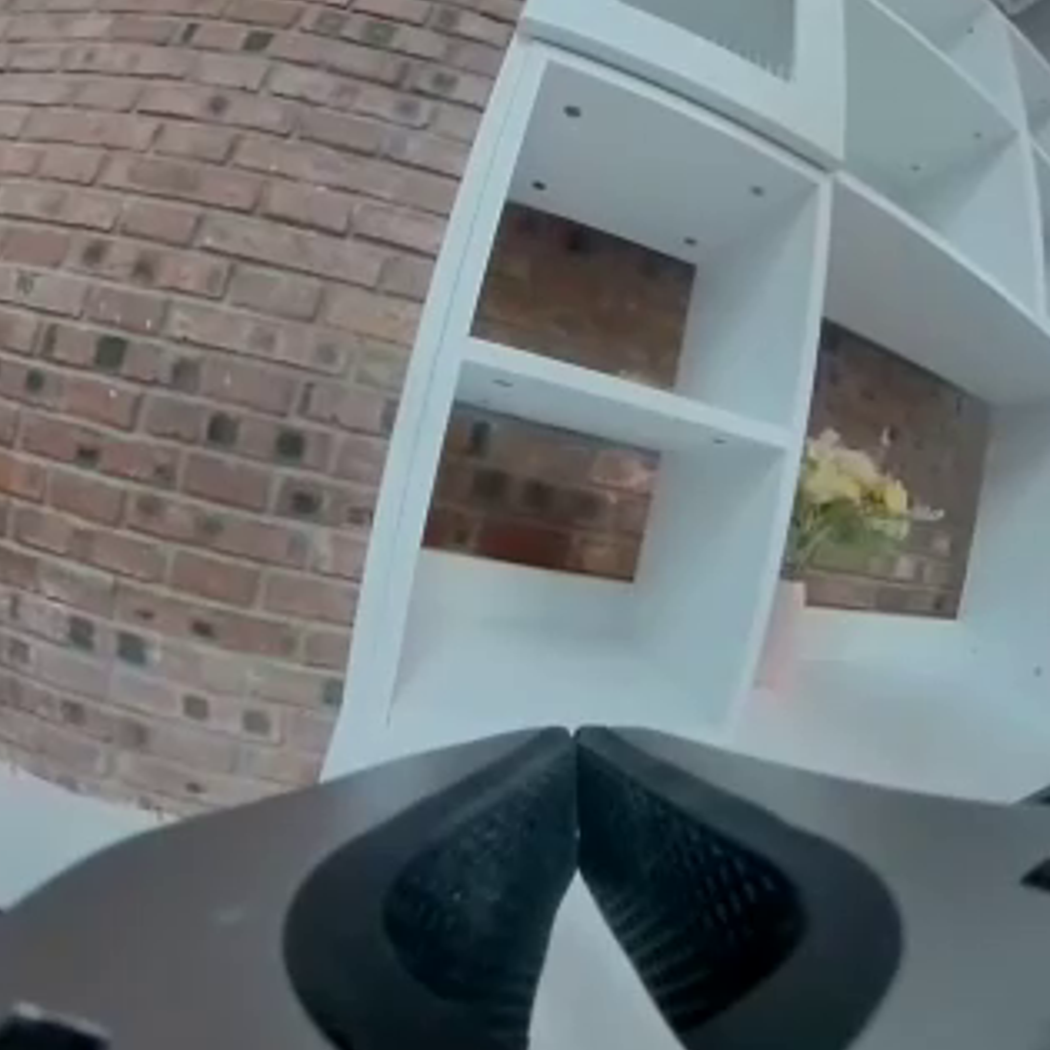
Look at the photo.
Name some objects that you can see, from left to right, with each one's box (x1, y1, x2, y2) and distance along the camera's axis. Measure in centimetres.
pink vase: [757, 580, 807, 690], 52.1 cm
yellow flower bouquet: [783, 430, 917, 580], 52.9 cm

